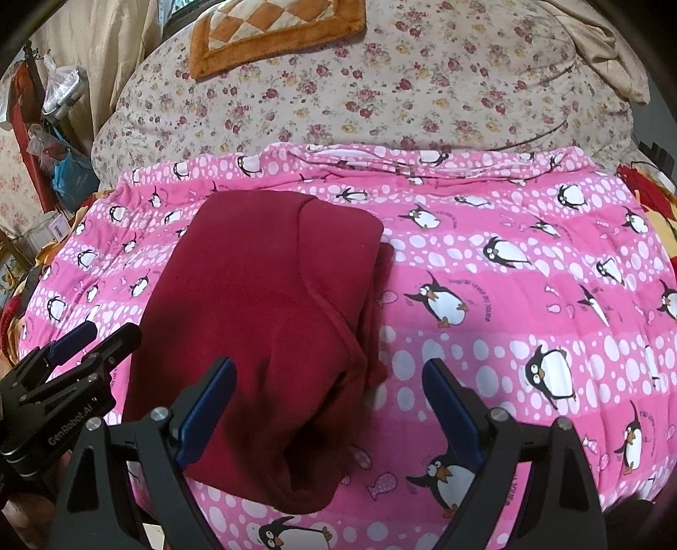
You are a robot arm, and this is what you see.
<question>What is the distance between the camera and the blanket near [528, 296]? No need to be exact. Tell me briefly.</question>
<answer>18 cm from the camera.</answer>
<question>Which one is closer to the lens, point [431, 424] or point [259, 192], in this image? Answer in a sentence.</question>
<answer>I'd say point [431, 424].</answer>
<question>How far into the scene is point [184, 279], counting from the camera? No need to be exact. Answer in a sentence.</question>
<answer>Point [184, 279] sits about 19 cm away.</answer>
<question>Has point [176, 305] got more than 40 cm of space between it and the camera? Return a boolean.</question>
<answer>false</answer>
